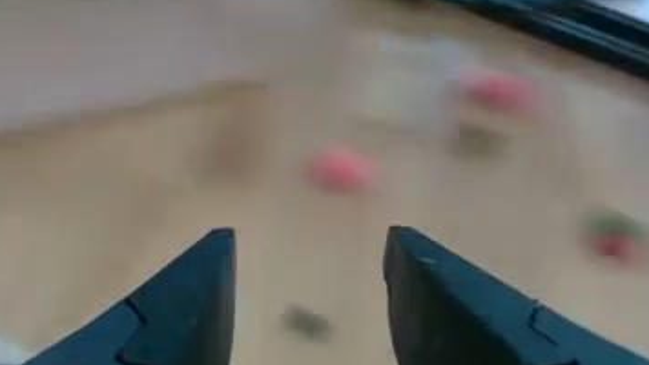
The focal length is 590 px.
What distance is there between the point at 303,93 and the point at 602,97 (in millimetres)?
301

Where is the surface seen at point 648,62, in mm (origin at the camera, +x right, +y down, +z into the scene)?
(310, -117, 599)

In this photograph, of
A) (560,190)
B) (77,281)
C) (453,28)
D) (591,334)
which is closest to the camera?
(591,334)

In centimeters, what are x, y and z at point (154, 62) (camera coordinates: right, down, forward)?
(-12.8, -8.9, 42.6)

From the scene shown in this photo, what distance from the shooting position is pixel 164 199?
384 millimetres

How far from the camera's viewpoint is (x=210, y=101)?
43.7cm

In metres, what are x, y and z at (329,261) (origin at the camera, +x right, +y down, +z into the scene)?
(0.002, 0.053, 0.403)

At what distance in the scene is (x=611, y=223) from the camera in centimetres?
50.0

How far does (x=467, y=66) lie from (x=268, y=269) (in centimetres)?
28.5

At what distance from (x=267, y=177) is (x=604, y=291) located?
0.871 ft

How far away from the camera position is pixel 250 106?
17.63 inches

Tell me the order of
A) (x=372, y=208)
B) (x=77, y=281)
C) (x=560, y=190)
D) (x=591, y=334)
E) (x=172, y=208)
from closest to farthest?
1. (x=591, y=334)
2. (x=77, y=281)
3. (x=172, y=208)
4. (x=372, y=208)
5. (x=560, y=190)

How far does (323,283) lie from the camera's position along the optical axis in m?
0.392

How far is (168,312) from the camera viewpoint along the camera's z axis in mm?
71

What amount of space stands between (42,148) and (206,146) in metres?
0.111

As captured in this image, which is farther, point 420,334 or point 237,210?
point 237,210

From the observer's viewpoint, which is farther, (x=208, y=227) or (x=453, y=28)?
(x=453, y=28)

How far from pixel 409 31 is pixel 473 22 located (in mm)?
77

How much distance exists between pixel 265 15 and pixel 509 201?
252mm

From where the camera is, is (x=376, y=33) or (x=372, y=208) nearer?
(x=372, y=208)

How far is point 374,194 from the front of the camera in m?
0.443

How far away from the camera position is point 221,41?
46.0cm

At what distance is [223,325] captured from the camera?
0.287 feet
